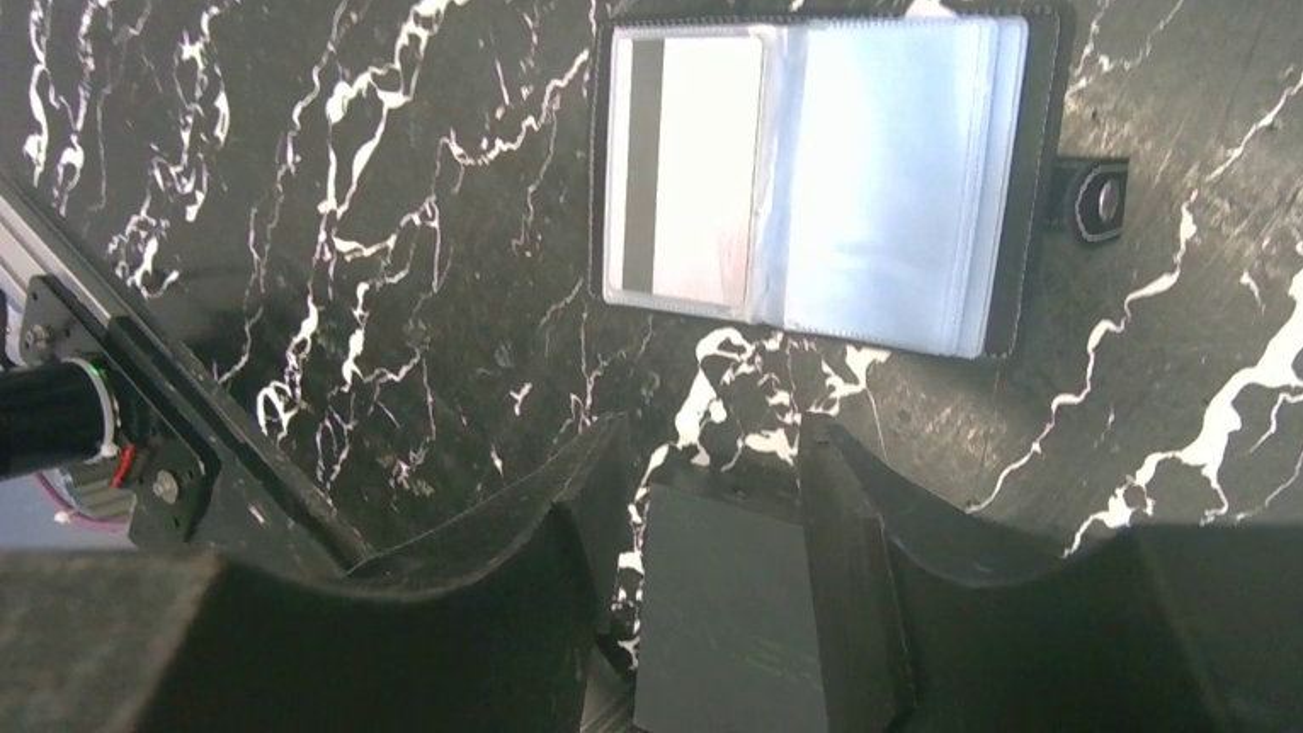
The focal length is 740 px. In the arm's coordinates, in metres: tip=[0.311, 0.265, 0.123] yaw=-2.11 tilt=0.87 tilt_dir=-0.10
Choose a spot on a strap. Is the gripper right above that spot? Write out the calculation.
Strap: pixel (1089, 179)
Going straight down, the gripper lands at: (857, 357)
Offset right in the picture ~ 0.066 m
Offset up in the picture ~ 0.055 m
Picture right, in the arm's axes = (cos(yaw), sin(yaw)) = (cos(-2.11), sin(-2.11)) = (-0.513, -0.858)
Picture up, in the arm's axes = (-sin(yaw), cos(yaw)) = (0.858, -0.513)
Move = offset right * picture right + offset up * picture up = 0.066 * (-0.513, -0.858) + 0.055 * (0.858, -0.513) = (0.013, -0.085) m
Goal = tip + move = (0.311, 0.265) + (0.013, -0.085) = (0.324, 0.180) m
Distance to move = sqrt(0.013**2 + (-0.085)**2) = 0.086 m
Lined up (within 0.02 m)? 0.086 >= 0.02, so no
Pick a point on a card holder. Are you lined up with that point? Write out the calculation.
Card holder: pixel (824, 147)
Going straight down, the gripper lands at: (857, 357)
Offset right in the picture ~ -0.007 m
Offset up in the picture ~ 0.067 m
Picture right, in the arm's axes = (cos(yaw), sin(yaw)) = (cos(-2.11), sin(-2.11)) = (-0.513, -0.858)
Picture up, in the arm's axes = (-sin(yaw), cos(yaw)) = (0.858, -0.513)
Move = offset right * picture right + offset up * picture up = -0.007 * (-0.513, -0.858) + 0.067 * (0.858, -0.513) = (0.061, -0.028) m
Goal = tip + move = (0.311, 0.265) + (0.061, -0.028) = (0.372, 0.237) m
Distance to move = sqrt(0.061**2 + (-0.028)**2) = 0.067 m
Lined up (within 0.02 m)? 0.067 >= 0.02, so no
